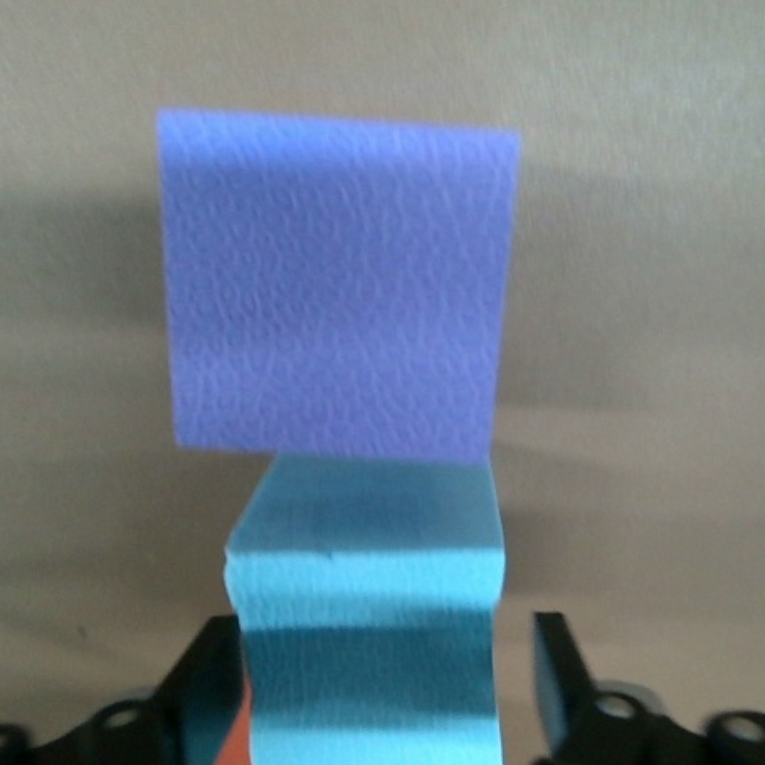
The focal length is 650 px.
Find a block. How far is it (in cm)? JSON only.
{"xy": [338, 247], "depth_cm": 10.9}
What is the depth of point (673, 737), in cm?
11.0
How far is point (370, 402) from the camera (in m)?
0.118
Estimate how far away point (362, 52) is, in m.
0.153
